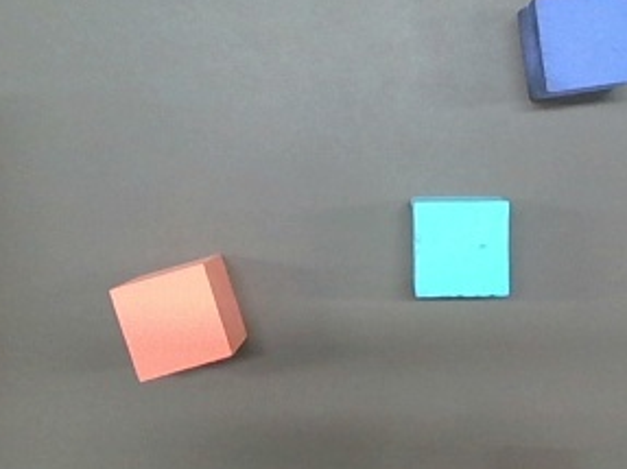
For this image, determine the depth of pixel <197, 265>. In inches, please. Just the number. 20.9
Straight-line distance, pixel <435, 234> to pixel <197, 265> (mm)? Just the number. 146
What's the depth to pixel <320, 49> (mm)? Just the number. 569
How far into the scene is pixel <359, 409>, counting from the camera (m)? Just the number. 0.590
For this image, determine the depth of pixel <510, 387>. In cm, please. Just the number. 58.0
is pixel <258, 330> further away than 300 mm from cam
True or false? True
